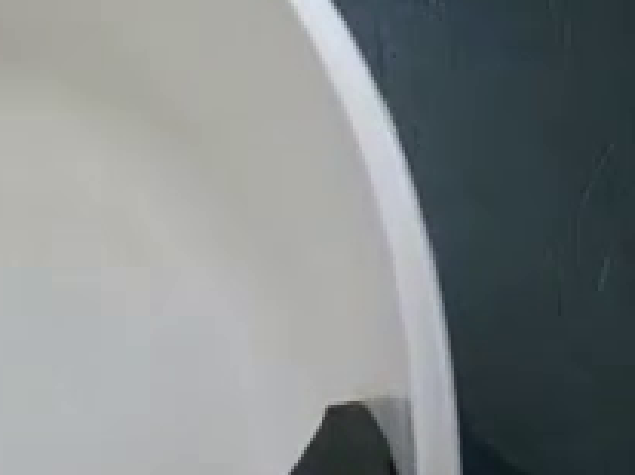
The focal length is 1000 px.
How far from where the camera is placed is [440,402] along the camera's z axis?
0.271ft

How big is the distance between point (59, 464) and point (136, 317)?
24mm

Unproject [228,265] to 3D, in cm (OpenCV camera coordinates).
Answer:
(-1.2, 0.4, 13.8)

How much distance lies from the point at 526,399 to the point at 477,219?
0.134 ft

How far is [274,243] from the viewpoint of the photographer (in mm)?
128

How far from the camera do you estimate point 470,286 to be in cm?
21.9

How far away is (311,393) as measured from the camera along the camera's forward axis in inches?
5.09

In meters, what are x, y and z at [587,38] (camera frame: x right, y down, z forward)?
(0.060, -0.044, 0.223)

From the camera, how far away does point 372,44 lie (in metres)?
0.228

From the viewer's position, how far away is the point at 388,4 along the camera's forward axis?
0.229 metres

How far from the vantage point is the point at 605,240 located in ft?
0.711

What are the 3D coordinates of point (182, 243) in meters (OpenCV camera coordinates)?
(-0.019, 0.001, 0.141)

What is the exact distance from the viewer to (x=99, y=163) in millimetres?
144

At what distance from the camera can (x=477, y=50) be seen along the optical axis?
0.225 m

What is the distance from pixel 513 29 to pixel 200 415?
12.6cm
